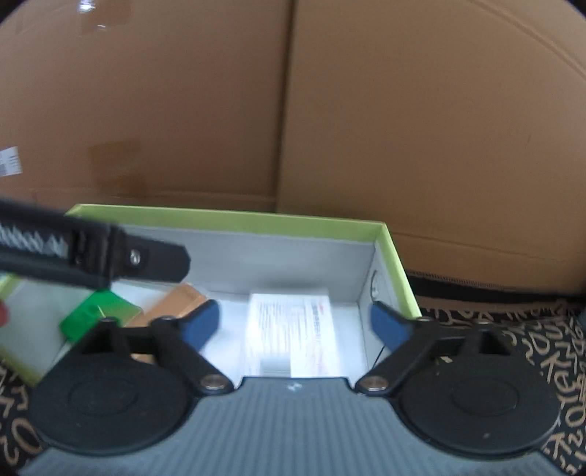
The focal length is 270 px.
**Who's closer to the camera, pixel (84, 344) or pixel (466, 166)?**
Pixel (84, 344), by the look of it.

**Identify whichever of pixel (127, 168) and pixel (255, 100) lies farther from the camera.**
I'd go with pixel (127, 168).

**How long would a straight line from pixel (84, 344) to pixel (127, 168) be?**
I get 19.7cm.

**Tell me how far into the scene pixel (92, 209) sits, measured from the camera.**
Depth: 20.2cm.

